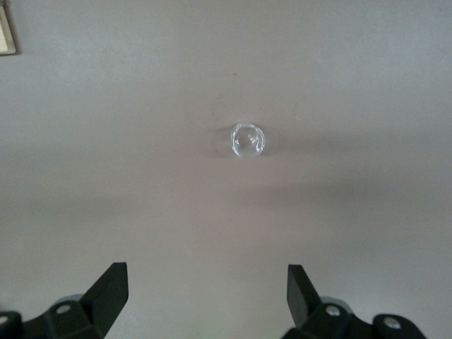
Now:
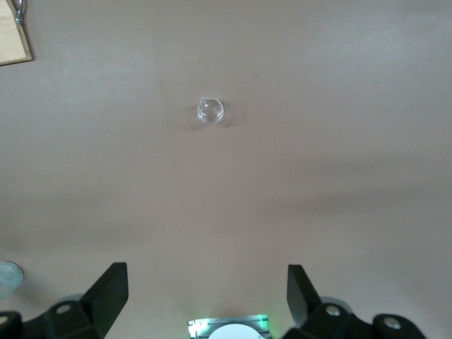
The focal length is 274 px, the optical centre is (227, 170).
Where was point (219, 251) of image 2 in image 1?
[236, 292]
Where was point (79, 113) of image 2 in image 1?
[76, 126]
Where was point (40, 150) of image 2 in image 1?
[24, 167]
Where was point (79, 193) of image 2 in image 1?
[72, 221]
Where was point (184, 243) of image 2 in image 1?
[196, 282]
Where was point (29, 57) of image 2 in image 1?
[12, 50]
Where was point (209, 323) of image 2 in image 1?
out of view
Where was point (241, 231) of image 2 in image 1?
[263, 272]
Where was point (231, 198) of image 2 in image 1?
[256, 236]
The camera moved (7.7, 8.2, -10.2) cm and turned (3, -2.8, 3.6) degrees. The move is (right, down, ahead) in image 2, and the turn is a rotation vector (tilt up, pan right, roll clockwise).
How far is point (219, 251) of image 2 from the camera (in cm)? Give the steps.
In image 1: (236, 292)
Lens distortion: small
Corrected for the turn = (236, 292) rotated by (-3, 2.8, -3.6) degrees = (258, 309)
Parallax in y = 309 - 251 = 58 px
Pixels from centre = 309 - 170 = 139 px
Depth = (focal length × move down - pixels from centre × move ahead) / parallax = (274 × 8.2 - 139 × (-10.2)) / 58 = (2246.8 - (-1417.8)) / 58 = 3664.6 / 58 = 63.2 cm
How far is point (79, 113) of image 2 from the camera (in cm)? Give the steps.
In image 1: (76, 126)
Lens distortion: small
Corrected for the turn = (76, 126) rotated by (-3, 2.8, -3.6) degrees = (92, 150)
Parallax in y = 150 - 113 = 37 px
Pixels from centre = 150 - 170 = -20 px
Depth = (focal length × move down - pixels from centre × move ahead) / parallax = (274 × 8.2 - (-20) × (-10.2)) / 37 = (2246.8 - 204) / 37 = 2042.8 / 37 = 55.2 cm
